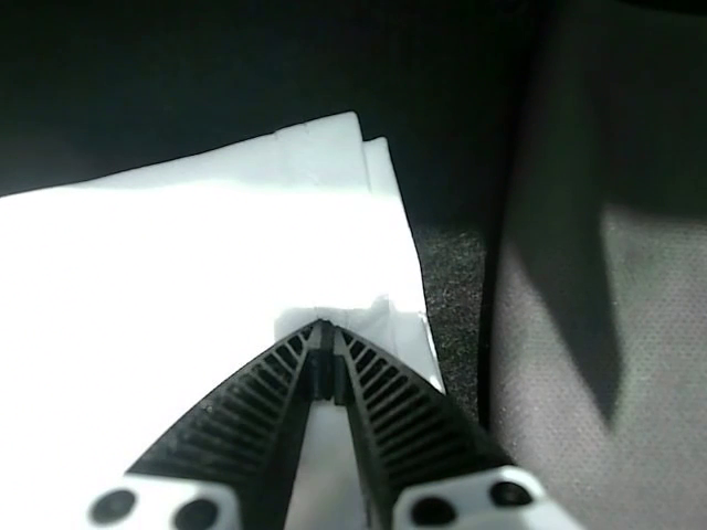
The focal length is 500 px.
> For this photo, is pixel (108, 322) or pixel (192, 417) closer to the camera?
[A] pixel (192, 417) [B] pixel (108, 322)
A
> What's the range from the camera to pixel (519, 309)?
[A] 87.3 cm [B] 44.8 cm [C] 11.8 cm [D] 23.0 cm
C
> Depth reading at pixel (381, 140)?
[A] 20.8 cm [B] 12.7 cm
B
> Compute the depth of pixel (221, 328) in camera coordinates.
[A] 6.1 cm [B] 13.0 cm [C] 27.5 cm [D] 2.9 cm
B
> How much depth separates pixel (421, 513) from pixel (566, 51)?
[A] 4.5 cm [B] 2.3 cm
A
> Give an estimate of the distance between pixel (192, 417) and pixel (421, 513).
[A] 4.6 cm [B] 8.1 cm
A
